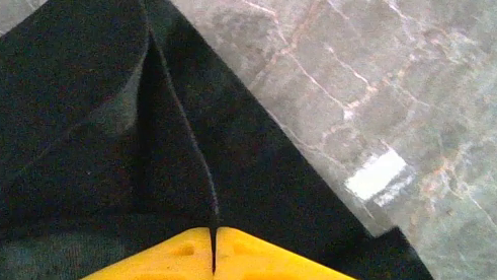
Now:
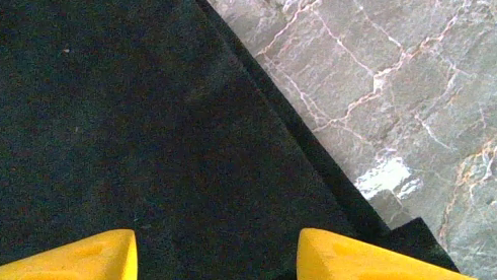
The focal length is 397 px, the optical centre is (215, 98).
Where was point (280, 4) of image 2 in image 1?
[260, 49]
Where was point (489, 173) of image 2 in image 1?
[447, 188]
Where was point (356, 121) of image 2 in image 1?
[330, 147]
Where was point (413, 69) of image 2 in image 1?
[378, 100]
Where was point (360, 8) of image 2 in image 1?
[330, 50]
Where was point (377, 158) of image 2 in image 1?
[350, 178]
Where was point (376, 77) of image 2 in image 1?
[345, 109]
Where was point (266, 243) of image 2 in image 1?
hidden
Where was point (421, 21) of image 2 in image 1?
[383, 59]
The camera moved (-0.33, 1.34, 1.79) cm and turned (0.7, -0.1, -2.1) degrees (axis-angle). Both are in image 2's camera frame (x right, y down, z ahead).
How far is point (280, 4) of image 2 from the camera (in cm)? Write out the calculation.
In image 1: (260, 49)
Lens distortion: small
Without the rotation = (260, 49) rotated by (-0.7, 0.1, 2.1) degrees = (262, 56)
Parallax in y = 56 - 4 = 52 px
Pixels from centre = 56 - 98 = -42 px
Depth = (focal length × move down - pixels from centre × move ahead) / parallax = (397 × 1.34 - (-42) × 1.79) / 52 = (531.98 - (-75.18)) / 52 = 607.16 / 52 = 11.7 cm
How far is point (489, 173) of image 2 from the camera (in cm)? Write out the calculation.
In image 1: (447, 188)
Lens distortion: small
Without the rotation = (447, 188) rotated by (-0.7, 0.1, 2.1) degrees = (445, 202)
Parallax in x = 445 - 489 = -44 px
Pixels from centre = 445 - 215 = 230 px
Depth = (focal length × move right - pixels from centre × move ahead) / parallax = (397 × (-0.33) - 230 × 1.79) / (-44) = (-131.01 - 411.7) / (-44) = -542.71 / (-44) = 12.3 cm
